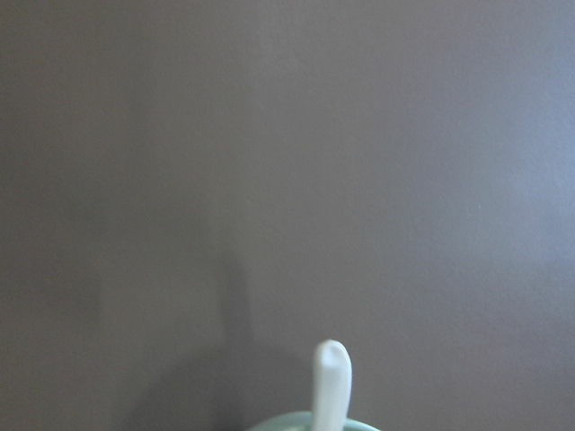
the spot at pixel (372, 207) observed depth - 25.4 cm.
the spot at pixel (475, 102) depth estimate - 28.6 cm.
camera range to the spot at pixel (499, 129) - 29.1 cm.
